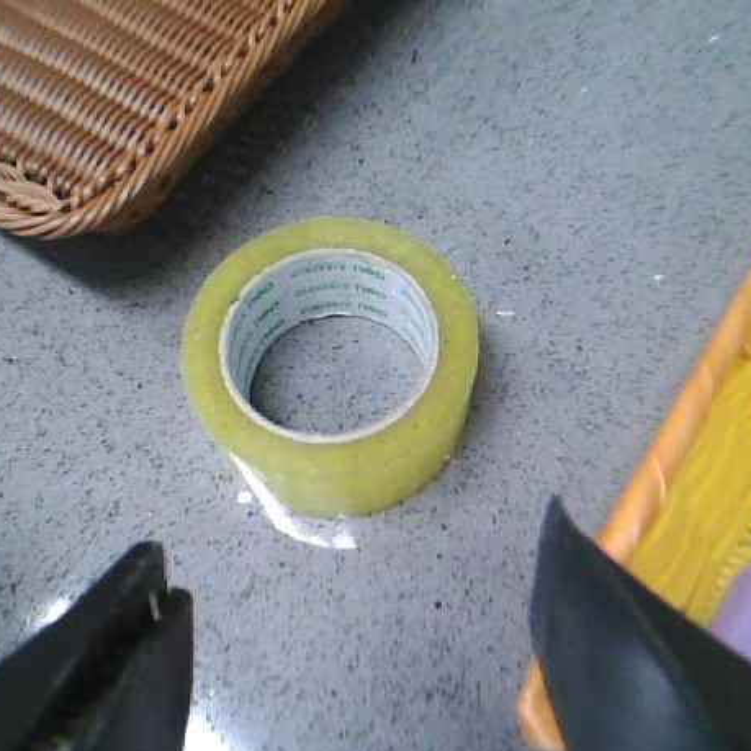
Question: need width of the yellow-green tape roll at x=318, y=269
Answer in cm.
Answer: 11.5 centimetres

